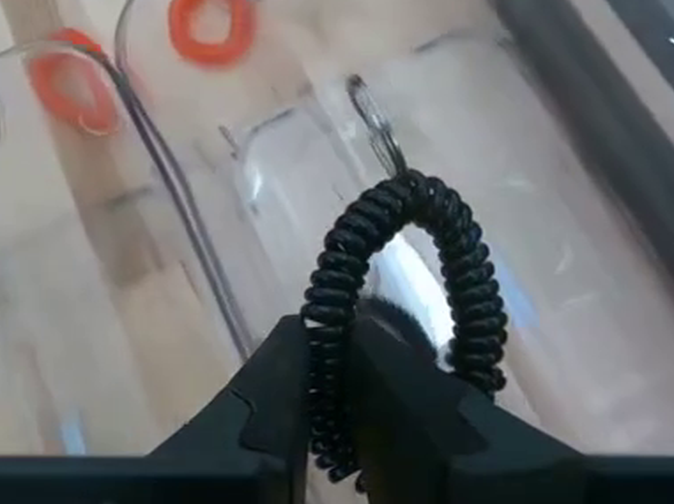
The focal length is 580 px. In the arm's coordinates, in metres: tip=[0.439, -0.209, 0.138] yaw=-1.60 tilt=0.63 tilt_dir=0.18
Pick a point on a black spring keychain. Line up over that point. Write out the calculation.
Black spring keychain: at (411, 202)
Where the gripper would land: (347, 368)
Error right in the picture ~ 0.014 m
Error up in the picture ~ 0.021 m
Picture right, in the arm's axes = (cos(yaw), sin(yaw)) = (cos(-1.60), sin(-1.60)) = (-0.029, -1.000)
Picture up, in the arm's axes = (-sin(yaw), cos(yaw)) = (1.000, -0.029)
Move = error right * picture right + error up * picture up = 0.014 * (-0.029, -1.000) + 0.021 * (1.000, -0.029) = (0.021, -0.015) m
Goal = tip + move = (0.439, -0.209) + (0.021, -0.015) = (0.460, -0.224) m
Distance to move = sqrt(0.021**2 + (-0.015)**2) = 0.026 m
Lined up to begin with (within 0.02 m)? 0.026 >= 0.02, so no
